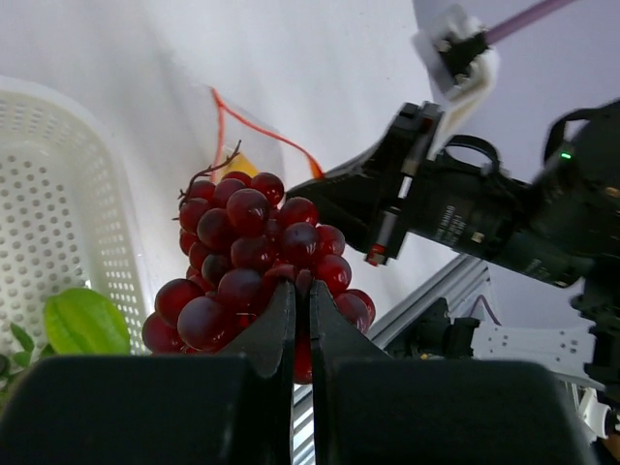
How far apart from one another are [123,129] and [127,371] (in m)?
0.43

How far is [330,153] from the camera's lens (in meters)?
0.60

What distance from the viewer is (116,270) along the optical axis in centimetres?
35.9

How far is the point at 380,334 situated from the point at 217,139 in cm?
43.6

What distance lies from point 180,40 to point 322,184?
0.30 metres

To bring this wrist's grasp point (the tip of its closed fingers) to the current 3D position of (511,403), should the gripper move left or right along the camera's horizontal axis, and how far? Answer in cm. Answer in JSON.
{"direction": "right", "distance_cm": 1.8}

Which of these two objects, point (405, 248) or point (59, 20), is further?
point (405, 248)

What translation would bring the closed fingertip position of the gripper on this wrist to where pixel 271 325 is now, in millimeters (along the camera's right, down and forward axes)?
(-8, 3, -57)

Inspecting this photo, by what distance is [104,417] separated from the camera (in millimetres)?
30

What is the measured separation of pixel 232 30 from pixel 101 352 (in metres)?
0.41

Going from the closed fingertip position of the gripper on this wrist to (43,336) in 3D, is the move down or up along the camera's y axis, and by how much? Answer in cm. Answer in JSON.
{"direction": "down", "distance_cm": 7.5}

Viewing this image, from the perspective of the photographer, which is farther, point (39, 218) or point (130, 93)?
point (130, 93)

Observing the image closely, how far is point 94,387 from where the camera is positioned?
0.03m

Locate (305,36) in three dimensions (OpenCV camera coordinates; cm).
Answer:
(-0.9, -30.0, 56.4)

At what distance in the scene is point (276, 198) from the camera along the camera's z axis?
0.18 metres

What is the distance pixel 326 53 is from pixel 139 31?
28.7 centimetres

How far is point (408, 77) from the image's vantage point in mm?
729

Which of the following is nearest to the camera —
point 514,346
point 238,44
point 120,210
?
point 120,210

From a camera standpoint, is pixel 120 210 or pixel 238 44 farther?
pixel 238 44

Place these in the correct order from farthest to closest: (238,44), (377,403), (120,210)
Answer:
(238,44), (120,210), (377,403)

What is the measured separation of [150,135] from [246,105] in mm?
137

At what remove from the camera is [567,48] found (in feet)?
2.13

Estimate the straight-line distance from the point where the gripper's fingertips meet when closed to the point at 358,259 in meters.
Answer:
0.50

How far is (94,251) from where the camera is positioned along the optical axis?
376mm

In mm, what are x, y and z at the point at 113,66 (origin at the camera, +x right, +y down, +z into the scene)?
(-209, -180, 396)

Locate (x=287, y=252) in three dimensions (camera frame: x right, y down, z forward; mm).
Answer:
(-10, 7, 157)

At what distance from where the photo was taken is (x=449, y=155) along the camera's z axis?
24.9 cm
